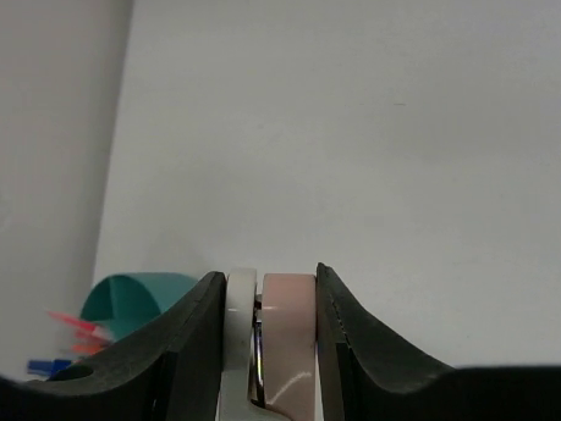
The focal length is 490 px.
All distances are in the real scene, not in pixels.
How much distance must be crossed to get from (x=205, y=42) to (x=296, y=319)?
0.489 meters

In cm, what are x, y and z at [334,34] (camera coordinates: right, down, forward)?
(5.1, -16.8, 46.0)

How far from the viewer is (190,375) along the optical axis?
0.082 m

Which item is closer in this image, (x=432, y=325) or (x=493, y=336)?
(x=493, y=336)

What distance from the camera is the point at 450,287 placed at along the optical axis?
378mm

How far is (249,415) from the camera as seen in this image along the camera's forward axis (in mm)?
146

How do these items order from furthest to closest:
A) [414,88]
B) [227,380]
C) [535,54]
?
1. [414,88]
2. [535,54]
3. [227,380]

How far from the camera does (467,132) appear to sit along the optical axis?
1.249 ft

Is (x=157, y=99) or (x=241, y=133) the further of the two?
(x=157, y=99)

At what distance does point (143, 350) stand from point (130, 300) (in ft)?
1.386

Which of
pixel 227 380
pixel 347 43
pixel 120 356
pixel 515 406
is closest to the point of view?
pixel 515 406

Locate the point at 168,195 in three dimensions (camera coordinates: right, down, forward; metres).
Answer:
(-0.133, -0.017, 0.576)

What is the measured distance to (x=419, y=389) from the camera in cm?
3.2

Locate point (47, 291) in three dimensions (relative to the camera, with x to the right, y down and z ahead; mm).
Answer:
(-309, 107, 638)

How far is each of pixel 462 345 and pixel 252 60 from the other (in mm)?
349

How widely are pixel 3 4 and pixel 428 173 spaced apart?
510mm

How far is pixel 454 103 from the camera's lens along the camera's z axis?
388 millimetres

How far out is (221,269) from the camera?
51.7 cm

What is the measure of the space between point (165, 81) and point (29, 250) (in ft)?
0.904

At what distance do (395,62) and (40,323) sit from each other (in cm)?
54.8

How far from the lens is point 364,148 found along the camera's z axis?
0.432m

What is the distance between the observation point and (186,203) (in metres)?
0.557

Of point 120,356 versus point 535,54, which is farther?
point 535,54
